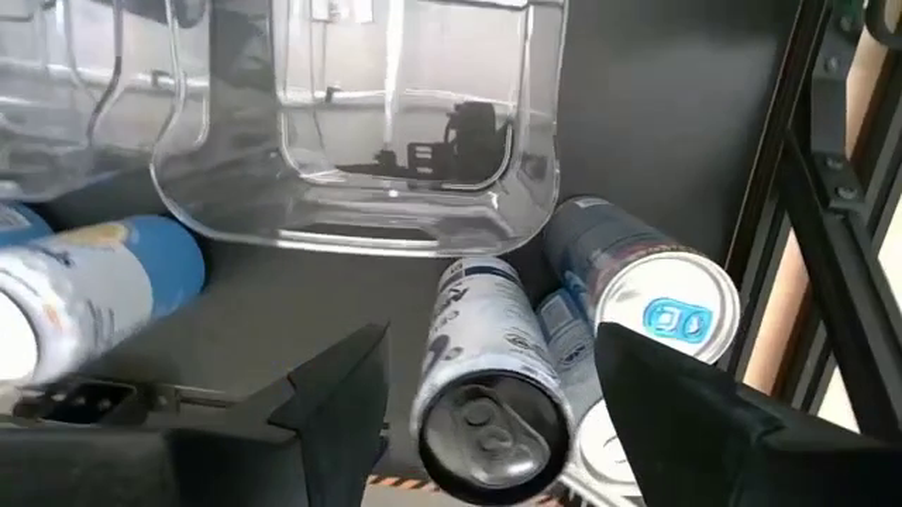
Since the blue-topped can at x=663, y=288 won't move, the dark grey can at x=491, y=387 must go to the right in the image to meet it.
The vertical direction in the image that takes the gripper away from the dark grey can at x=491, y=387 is up.
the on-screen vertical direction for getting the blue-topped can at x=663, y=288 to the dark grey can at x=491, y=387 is down
